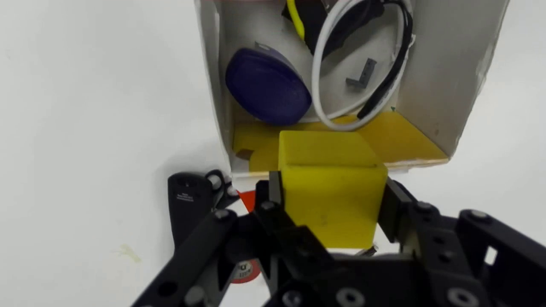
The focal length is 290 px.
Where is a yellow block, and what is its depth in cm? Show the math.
Pixel: (330, 212)
Endpoints: (283, 188), (383, 191)
Size in pixels = √((383 - 283)² + (191 - 188)²) = 100 px
Real size ≈ 5.0 cm
Depth = focal length × real size / size in pixels = 290 × 5.0 / 100 = 14.5 cm
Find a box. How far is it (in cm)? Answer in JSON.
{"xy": [454, 80], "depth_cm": 22.3}
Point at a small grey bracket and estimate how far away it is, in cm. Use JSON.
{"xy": [362, 76], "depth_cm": 28.4}
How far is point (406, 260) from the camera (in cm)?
9.2
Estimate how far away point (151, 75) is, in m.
0.279
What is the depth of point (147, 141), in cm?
31.3
